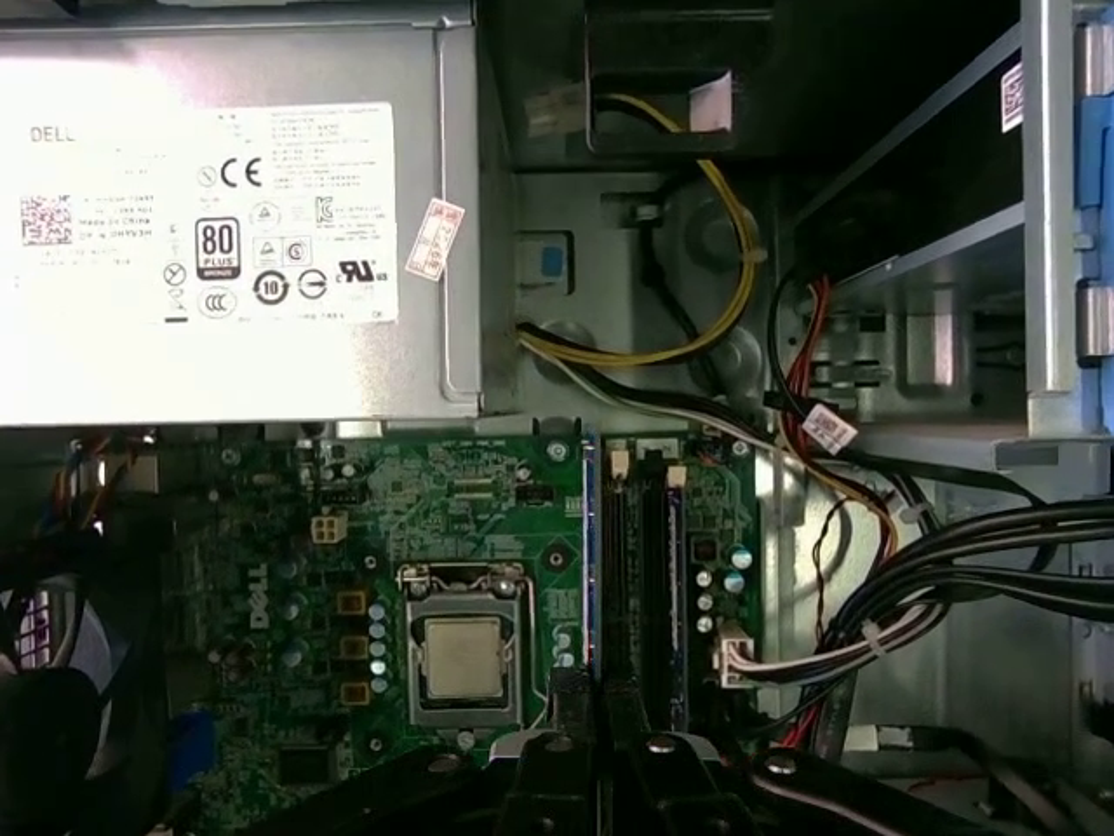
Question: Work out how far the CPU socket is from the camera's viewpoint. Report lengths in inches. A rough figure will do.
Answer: 11 inches

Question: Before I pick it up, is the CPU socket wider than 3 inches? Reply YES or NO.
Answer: NO

